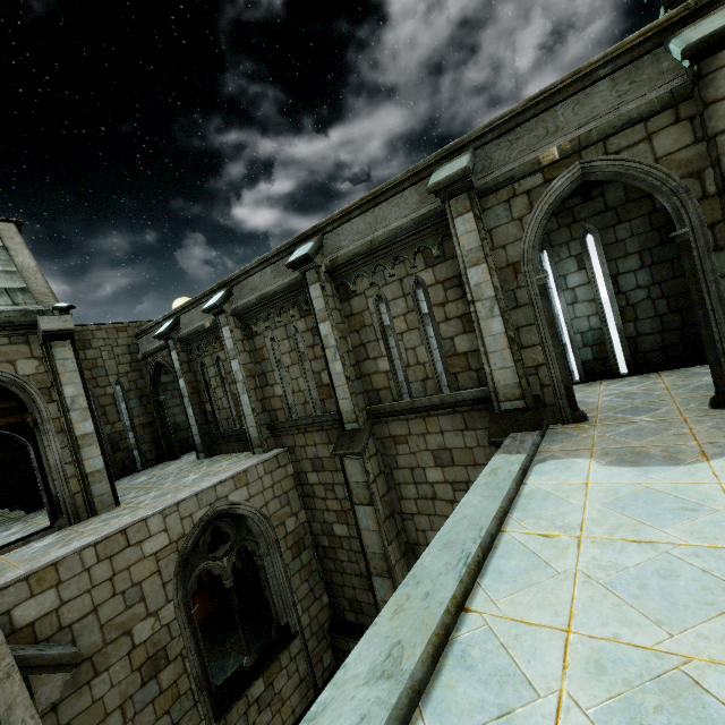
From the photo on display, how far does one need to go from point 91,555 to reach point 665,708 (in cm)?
817

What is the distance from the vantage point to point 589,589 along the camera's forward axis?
252 centimetres

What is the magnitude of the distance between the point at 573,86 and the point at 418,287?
393 cm

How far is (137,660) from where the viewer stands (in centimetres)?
676

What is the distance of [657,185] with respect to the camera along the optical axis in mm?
5012

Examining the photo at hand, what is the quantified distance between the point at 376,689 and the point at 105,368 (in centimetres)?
1495

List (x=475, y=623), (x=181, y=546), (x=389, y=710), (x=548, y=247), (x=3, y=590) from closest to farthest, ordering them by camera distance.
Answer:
(x=389, y=710) → (x=475, y=623) → (x=3, y=590) → (x=181, y=546) → (x=548, y=247)

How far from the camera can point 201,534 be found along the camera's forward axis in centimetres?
814

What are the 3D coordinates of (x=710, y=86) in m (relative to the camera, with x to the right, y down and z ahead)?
(4.19, -3.31, 4.36)

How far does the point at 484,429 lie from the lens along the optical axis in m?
7.16

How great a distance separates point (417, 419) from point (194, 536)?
5.56 metres

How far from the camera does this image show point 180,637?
7.40 metres

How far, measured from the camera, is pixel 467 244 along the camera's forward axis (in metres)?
6.43

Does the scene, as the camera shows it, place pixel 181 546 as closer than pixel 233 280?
Yes

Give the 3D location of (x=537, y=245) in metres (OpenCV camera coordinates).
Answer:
(2.91, -1.95, 6.03)

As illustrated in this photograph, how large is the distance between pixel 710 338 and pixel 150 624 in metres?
10.6

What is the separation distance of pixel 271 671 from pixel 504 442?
821cm

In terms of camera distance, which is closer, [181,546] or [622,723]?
[622,723]

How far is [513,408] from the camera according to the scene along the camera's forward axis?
6.43 metres

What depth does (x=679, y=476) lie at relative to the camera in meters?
3.64

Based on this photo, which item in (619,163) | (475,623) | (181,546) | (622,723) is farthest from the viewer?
(181,546)

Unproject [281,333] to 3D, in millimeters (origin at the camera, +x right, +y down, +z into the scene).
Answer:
(-2233, -796, 9992)
